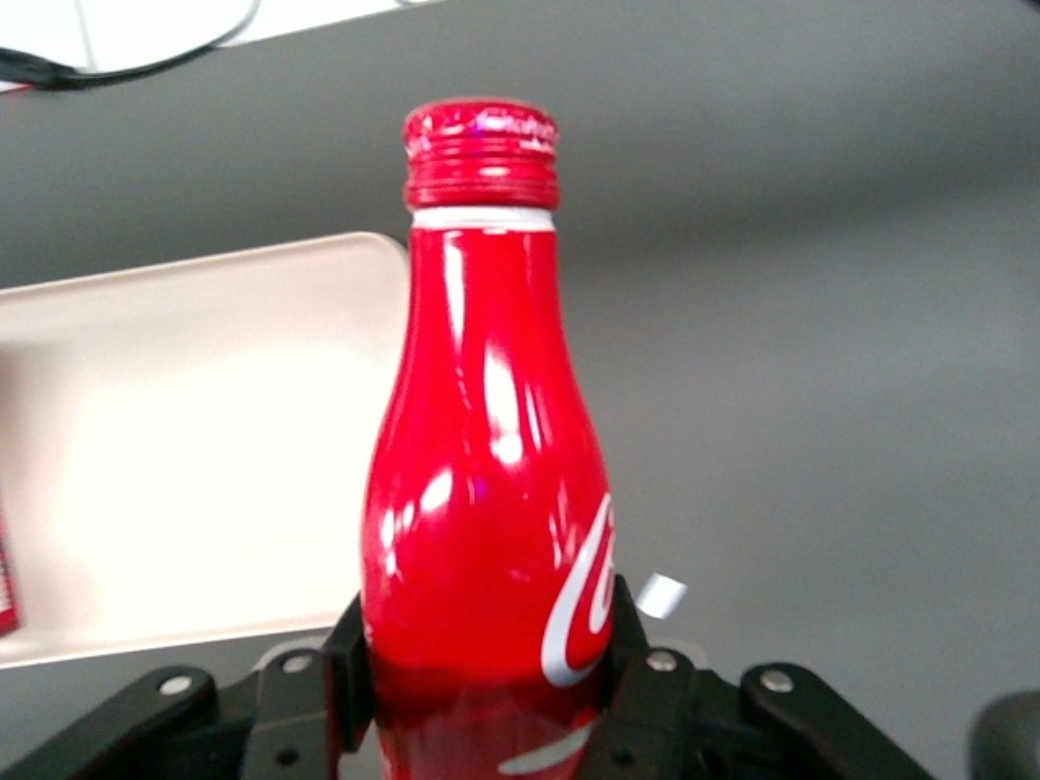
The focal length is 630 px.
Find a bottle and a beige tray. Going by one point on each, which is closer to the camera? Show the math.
Bottle: at (489, 511), depth ≈ 10.6 cm
Beige tray: at (192, 405), depth ≈ 44.7 cm
Compare the depths: 10.6 < 44.7
Answer: bottle
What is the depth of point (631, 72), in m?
0.430
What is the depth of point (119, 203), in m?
0.449
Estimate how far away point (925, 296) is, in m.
0.421
